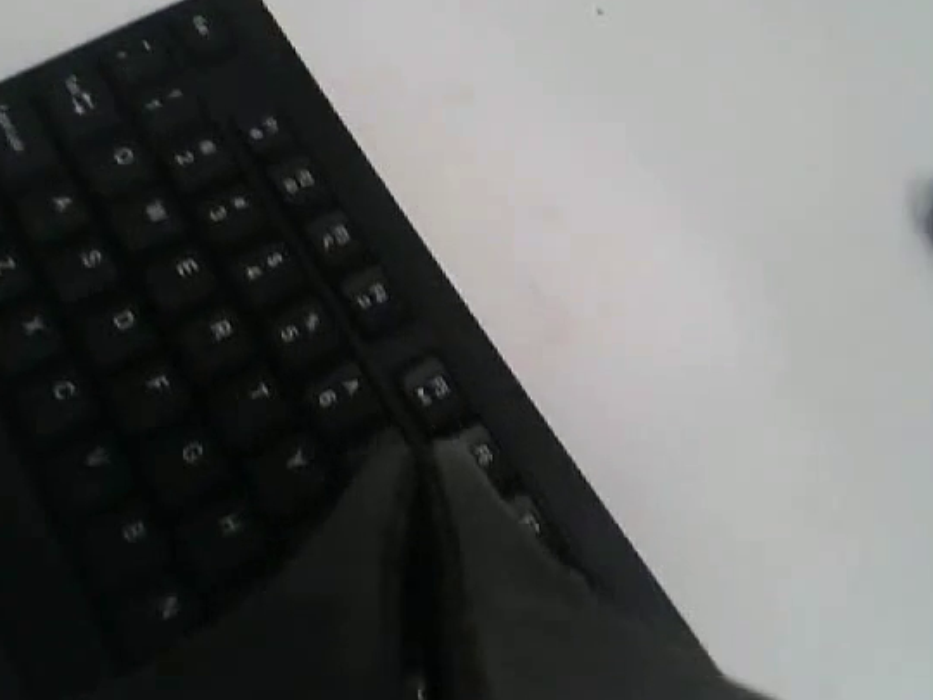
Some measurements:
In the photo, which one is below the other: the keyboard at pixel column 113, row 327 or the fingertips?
the fingertips
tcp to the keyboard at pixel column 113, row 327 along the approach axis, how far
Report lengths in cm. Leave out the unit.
9.0
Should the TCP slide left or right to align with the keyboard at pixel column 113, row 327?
left
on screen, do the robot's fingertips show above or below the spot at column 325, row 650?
above
